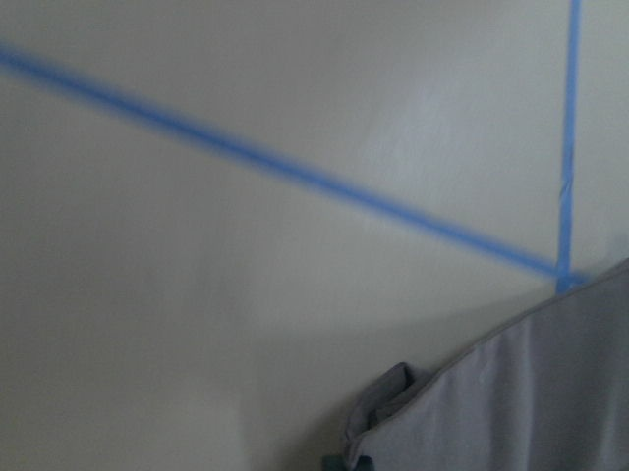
Depth reading at the spot at 31,388?
[A] 81.4cm [B] 50.4cm [C] 31.2cm [D] 19.3cm
D
What distance is the spot at 157,218 from the camera at?
[A] 12.3cm [B] 42.7cm [C] 22.9cm [D] 6.6cm
C
Tell me the distance from the camera to the spot at 85,117.
[A] 23.3cm [B] 11.2cm [C] 5.4cm [D] 48.2cm
A
What depth would a depth sensor at the camera report for the spot at 46,421?
[A] 40.6cm [B] 4.3cm [C] 9.1cm [D] 19.2cm
D
Does the spot at 542,79 or the spot at 298,168 sit farther from the camera?
[A] the spot at 542,79 [B] the spot at 298,168
A
